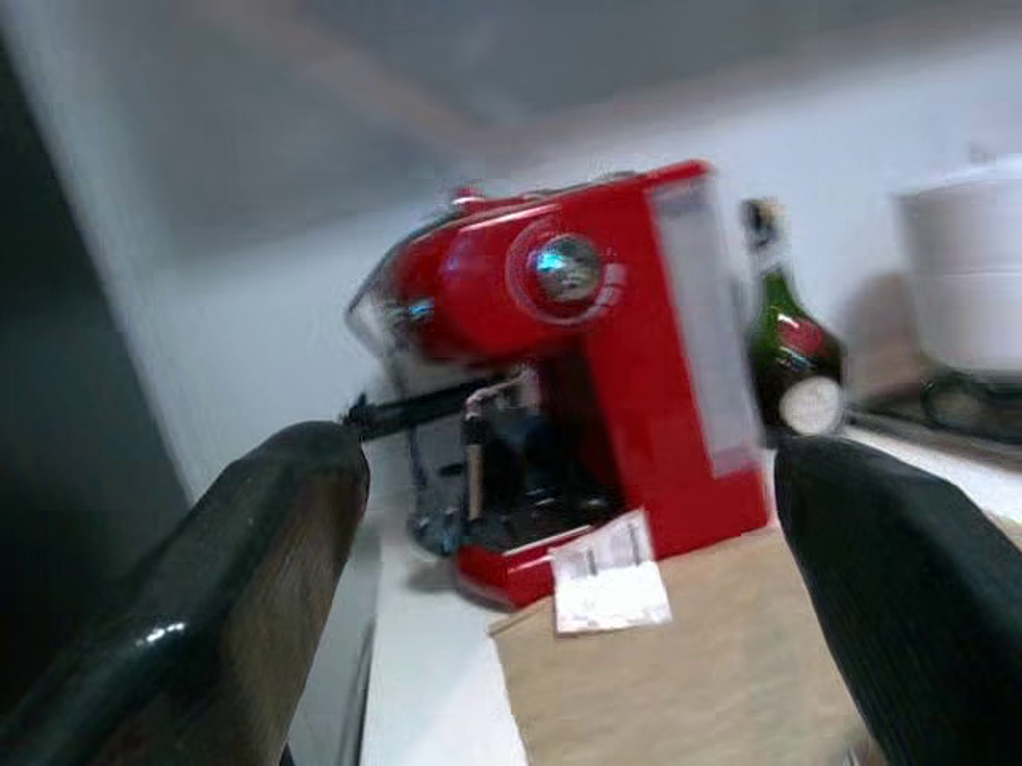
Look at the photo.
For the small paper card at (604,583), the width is 3 inches.
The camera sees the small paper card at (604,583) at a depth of 17 inches.
